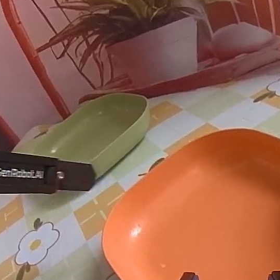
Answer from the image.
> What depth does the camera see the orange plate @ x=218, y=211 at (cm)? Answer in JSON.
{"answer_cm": 31.0}
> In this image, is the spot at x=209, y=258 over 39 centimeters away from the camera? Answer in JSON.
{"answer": false}
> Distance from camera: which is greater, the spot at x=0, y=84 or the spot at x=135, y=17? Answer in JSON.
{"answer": "spot at x=0, y=84"}
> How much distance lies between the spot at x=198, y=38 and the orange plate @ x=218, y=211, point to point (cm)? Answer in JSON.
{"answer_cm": 36.9}
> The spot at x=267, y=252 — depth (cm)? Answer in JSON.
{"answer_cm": 25.8}
